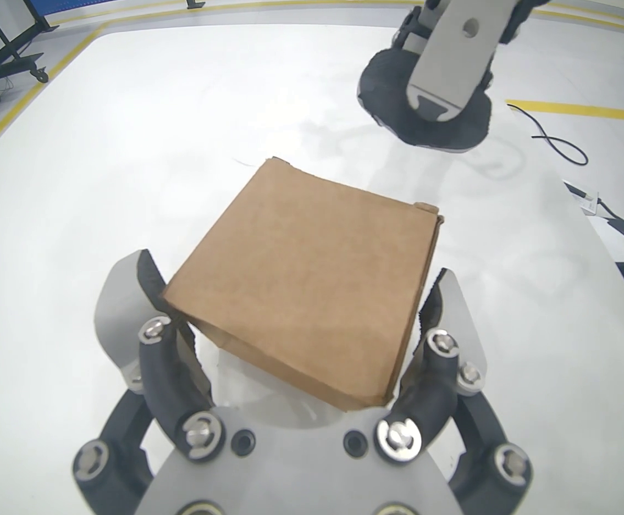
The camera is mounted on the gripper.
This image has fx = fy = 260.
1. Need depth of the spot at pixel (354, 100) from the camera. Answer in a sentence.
It's roughly 29.9cm from the lens.
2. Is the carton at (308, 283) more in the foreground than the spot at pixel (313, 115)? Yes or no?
Yes.
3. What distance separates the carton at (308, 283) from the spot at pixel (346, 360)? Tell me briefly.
Around 2.8cm, point to point.
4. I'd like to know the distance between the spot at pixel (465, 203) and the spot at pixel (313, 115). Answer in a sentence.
It's about 17.8cm.
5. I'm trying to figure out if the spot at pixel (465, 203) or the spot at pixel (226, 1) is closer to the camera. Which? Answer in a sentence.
The spot at pixel (465, 203) is closer.
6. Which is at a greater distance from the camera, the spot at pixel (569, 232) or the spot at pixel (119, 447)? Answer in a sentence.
The spot at pixel (569, 232) is the more distant one.
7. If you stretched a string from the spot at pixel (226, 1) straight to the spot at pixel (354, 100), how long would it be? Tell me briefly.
roughly 292.6cm
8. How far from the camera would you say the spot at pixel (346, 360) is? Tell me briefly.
Roughly 7.9cm from the viewpoint.
